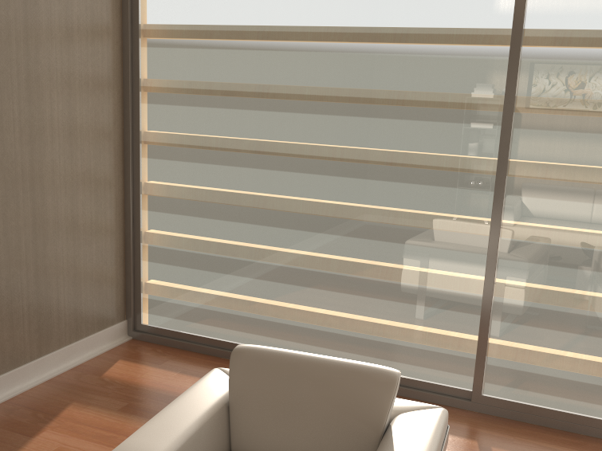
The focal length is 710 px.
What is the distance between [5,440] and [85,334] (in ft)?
3.42

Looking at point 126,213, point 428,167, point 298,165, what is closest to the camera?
point 428,167

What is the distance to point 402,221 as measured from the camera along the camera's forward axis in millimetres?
3691

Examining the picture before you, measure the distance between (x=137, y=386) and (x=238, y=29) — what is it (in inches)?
79.3

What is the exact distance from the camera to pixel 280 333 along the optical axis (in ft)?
13.4

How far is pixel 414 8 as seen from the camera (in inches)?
138

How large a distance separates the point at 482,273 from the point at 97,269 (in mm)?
2210

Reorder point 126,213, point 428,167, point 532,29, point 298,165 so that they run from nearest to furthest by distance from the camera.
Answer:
point 532,29, point 428,167, point 298,165, point 126,213

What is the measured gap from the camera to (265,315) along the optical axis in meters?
4.11

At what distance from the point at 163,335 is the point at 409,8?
2.42 meters

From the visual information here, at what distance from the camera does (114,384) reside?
380cm

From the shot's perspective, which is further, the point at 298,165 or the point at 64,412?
the point at 298,165

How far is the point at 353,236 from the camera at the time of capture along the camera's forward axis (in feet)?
12.5

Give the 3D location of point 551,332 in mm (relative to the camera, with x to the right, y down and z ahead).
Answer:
(1230, 527, 3448)

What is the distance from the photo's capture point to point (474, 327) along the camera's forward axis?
3.62m

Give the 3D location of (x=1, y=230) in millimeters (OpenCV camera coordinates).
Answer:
(-1467, 26, 3480)

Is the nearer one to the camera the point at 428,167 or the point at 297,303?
the point at 428,167

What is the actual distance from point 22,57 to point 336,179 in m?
1.68

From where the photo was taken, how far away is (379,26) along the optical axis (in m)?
3.58

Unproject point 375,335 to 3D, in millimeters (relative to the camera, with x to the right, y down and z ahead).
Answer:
(411, 601, 3848)

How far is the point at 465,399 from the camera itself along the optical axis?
3.69 meters

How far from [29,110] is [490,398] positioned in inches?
109

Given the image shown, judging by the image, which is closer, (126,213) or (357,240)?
(357,240)
